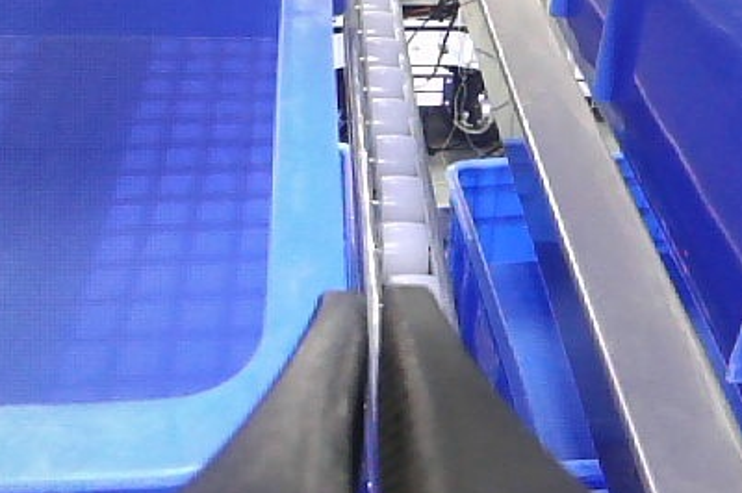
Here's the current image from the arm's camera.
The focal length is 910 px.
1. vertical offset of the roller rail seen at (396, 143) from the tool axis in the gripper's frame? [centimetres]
down: 12.6 cm
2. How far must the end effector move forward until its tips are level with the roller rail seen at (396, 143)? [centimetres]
36.4 cm
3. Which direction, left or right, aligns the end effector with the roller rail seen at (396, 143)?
right
